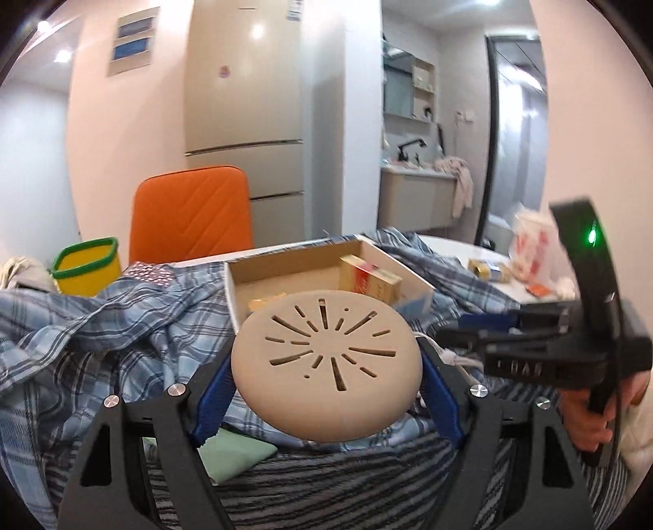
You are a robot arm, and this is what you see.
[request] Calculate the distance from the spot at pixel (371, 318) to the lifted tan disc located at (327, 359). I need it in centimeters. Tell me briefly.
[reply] The distance is about 3.1 centimetres.
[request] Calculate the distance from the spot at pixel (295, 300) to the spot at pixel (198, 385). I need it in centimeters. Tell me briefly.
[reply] The distance is about 6.0 centimetres.
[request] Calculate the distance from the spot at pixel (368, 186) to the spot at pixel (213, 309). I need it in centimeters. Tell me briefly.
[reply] The distance is about 122.7 centimetres.
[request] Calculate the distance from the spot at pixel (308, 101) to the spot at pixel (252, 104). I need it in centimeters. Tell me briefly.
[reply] The distance is about 71.0 centimetres.
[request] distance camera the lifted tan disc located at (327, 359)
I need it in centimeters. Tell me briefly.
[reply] Maybe 8.8 centimetres.
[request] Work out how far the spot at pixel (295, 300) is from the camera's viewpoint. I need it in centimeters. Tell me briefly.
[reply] Around 11.8 centimetres.
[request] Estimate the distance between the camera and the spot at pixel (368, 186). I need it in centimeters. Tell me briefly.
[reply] It's about 135.0 centimetres away.
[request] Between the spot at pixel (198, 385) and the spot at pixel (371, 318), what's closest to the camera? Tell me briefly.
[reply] the spot at pixel (198, 385)
